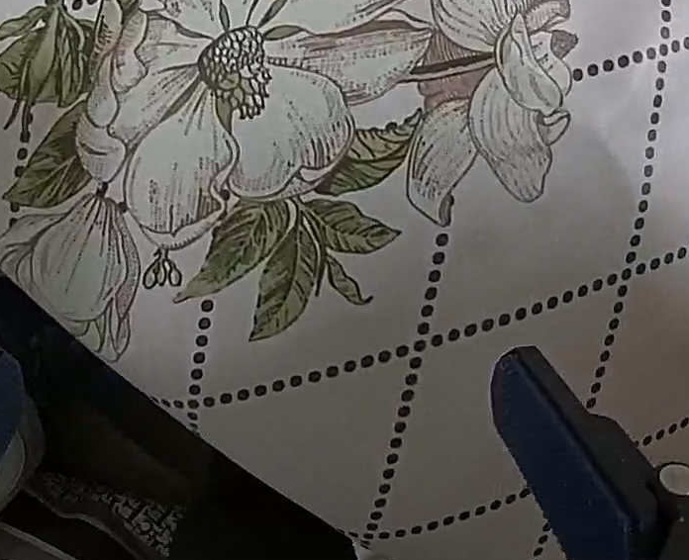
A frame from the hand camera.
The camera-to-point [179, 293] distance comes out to 6in.
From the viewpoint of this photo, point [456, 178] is 6in away.
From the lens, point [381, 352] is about 6in away.
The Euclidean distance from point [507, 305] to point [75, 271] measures 5in.
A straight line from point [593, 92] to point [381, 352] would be 4in long.
